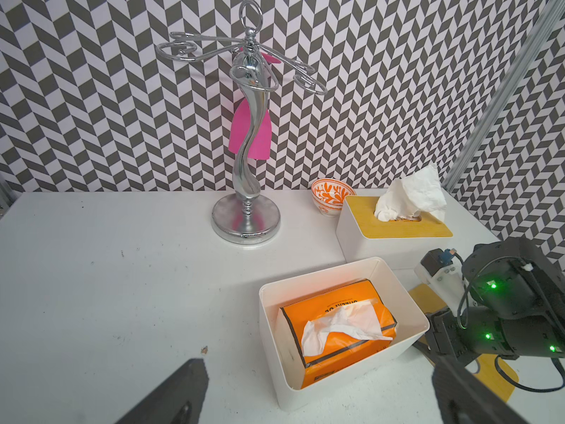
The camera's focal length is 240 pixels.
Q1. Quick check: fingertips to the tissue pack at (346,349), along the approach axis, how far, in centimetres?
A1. 14.7 cm

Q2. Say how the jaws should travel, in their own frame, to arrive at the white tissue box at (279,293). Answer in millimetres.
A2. 42 mm left, 148 mm down, 207 mm forward

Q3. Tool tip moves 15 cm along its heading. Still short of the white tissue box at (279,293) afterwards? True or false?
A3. true

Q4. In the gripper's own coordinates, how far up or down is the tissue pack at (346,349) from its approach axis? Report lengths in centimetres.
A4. 18.0 cm down

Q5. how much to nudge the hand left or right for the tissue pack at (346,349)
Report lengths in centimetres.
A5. 4.7 cm right

